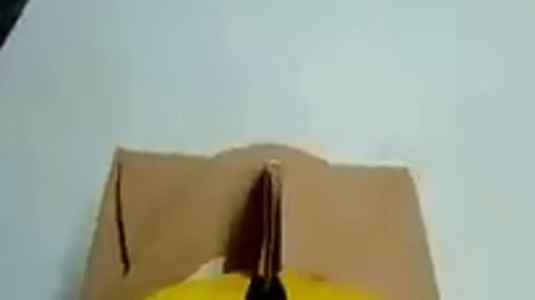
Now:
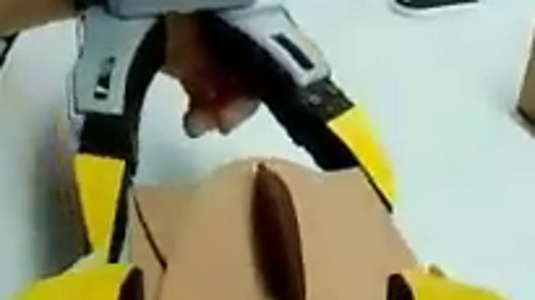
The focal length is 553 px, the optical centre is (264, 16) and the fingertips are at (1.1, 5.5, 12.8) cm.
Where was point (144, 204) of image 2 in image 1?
[129, 182]
